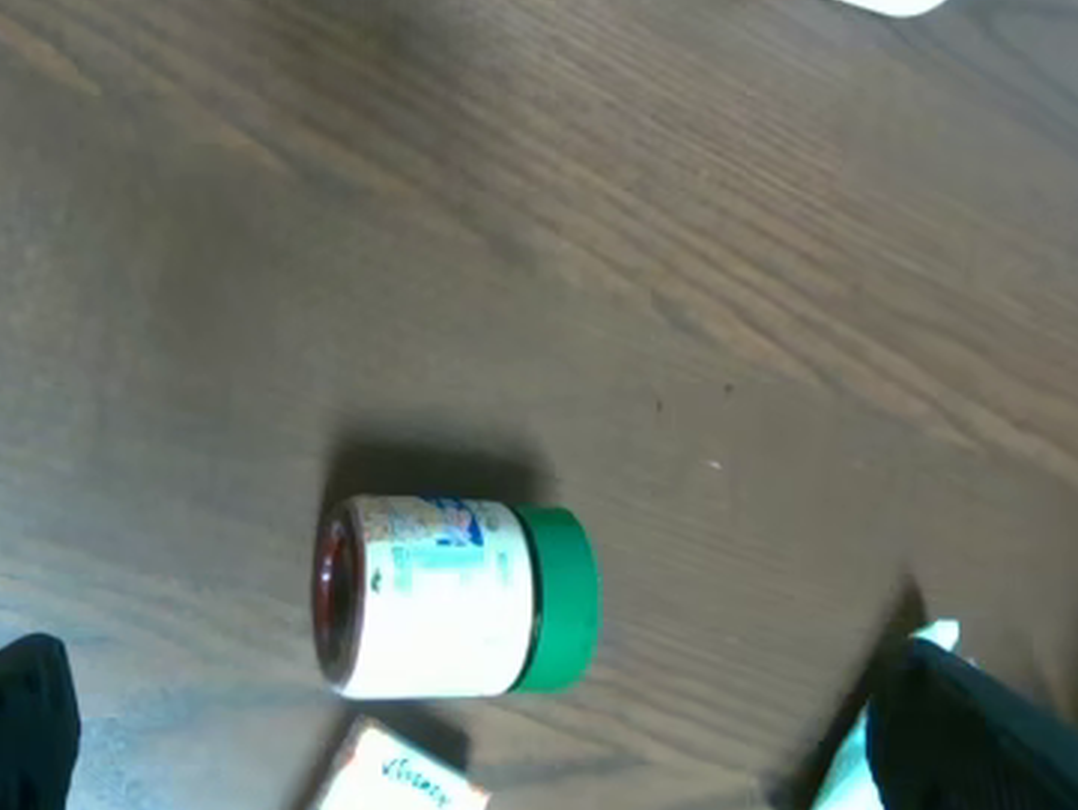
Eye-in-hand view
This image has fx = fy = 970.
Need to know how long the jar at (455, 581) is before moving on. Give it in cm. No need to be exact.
10 cm
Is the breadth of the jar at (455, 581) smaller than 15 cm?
yes
